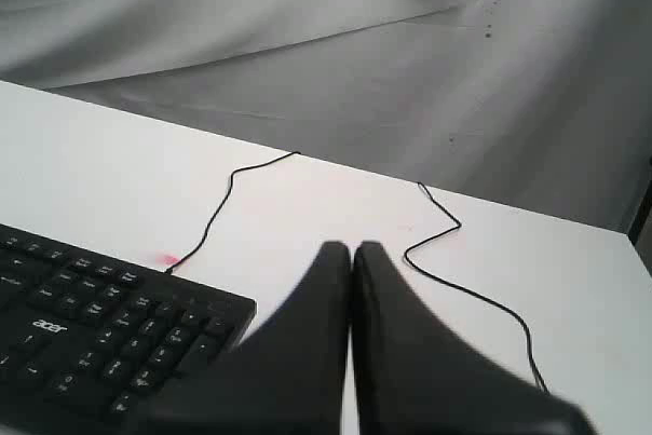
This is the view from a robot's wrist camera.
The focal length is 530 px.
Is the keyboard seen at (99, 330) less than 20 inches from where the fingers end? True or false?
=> True
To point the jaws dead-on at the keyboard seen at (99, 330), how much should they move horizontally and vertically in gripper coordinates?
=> Left 6.3 inches, down 6.1 inches
